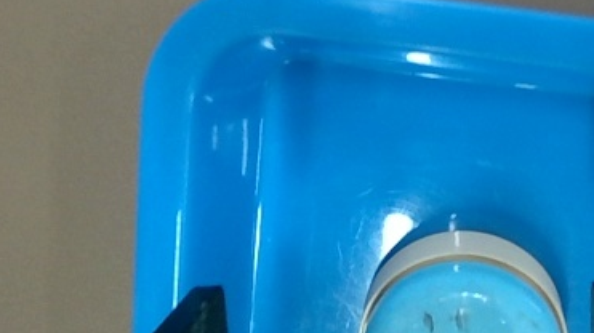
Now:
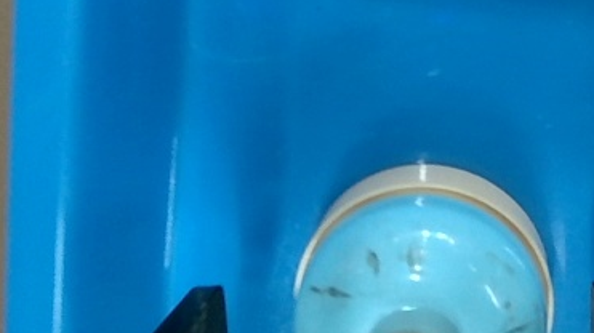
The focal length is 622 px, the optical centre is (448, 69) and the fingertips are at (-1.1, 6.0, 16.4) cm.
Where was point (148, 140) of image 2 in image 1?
[238, 212]
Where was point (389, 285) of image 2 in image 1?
out of view
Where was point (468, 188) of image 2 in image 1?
[495, 251]
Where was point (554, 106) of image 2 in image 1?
[565, 181]
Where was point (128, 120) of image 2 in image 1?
[225, 200]
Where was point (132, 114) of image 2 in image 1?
[227, 195]
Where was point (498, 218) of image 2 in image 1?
[521, 278]
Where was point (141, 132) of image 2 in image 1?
[234, 206]
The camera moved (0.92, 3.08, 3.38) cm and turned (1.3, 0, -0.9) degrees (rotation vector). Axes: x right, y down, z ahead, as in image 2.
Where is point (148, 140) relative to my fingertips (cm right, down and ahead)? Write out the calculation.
Match in image 1: (238, 212)
Lens distortion: small
Without the rotation = (238, 212) rotated by (-1.3, 0, 0.9) degrees = (235, 224)
Parallax in x = 235 - 148 = 87 px
Pixels from centre = 235 - 448 = -213 px
Depth = (focal length · move right - pixels from centre · move ahead) / parallax = (622 · 0.92 - (-213) · 3.38) / 87 = (572.24 - (-719.94)) / 87 = 1292.18 / 87 = 14.9 cm
Right of the camera = (x - centre x) · depth / focal length = (148 - 448) · 14.9 / 622 = -7.2 cm
Down from the camera = (y - centre y) · depth / focal length = (140 - 69) · 14.9 / 622 = 1.7 cm
Offset = (right, down, depth) - fingertips = (-7.2, 1.7, 14.9) - (-1.1, 6.0, 16.4) = (-6.1, -4.3, -1.5) cm
Would closing now pinch that exact spot? no
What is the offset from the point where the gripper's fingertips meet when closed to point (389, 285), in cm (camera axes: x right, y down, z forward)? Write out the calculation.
Match in image 1: out of view, so can't triangulate
Estimated depth ≈ 12.9 cm
Right of the camera = (x - centre x) · depth / focal length = (389 - 448) · 12.9 / 622 = -1.2 cm
Down from the camera = (y - centre y) · depth / focal length = (285 - 69) · 12.9 / 622 = 4.5 cm
Offset = (right, down, depth) - fingertips = (-1.2, 4.5, 12.9) - (-1.1, 6.0, 16.4) = (-0.1, -1.5, -3.5) cm
Would closing now pinch that exact spot? no
